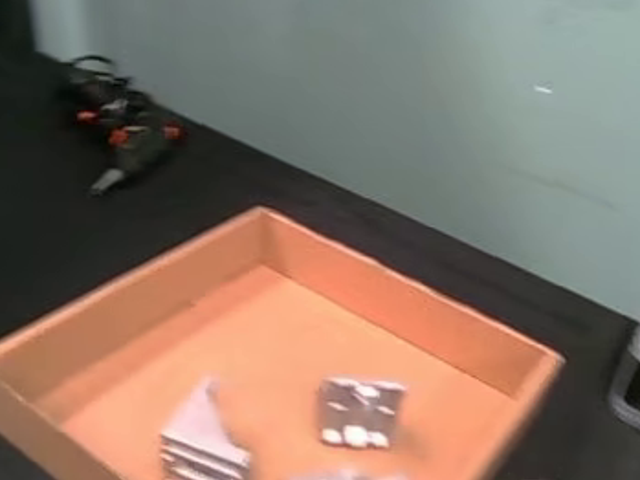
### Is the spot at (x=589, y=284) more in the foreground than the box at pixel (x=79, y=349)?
No

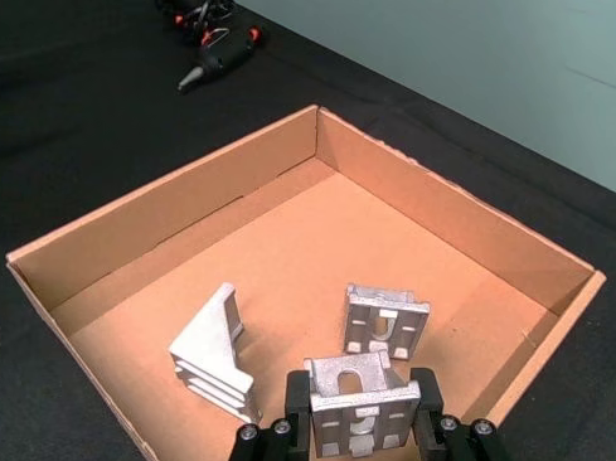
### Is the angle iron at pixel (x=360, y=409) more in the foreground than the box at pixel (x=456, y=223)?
Yes

